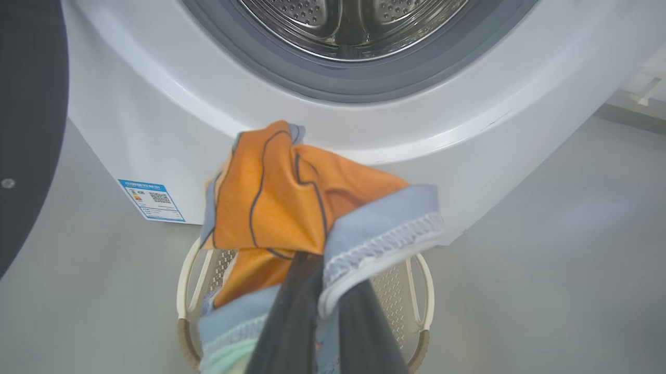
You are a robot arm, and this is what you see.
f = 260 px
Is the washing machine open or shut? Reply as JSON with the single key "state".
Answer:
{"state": "open"}
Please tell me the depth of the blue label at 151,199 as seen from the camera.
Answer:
40.3 cm
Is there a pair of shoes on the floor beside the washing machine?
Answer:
No, there are no shoes on the floor in view.
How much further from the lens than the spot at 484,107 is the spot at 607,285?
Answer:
24.3 cm
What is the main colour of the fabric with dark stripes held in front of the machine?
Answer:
The striped fabric is mainly orange.
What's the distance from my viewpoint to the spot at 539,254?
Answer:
54.8 cm
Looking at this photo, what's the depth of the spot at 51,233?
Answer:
42.8 cm
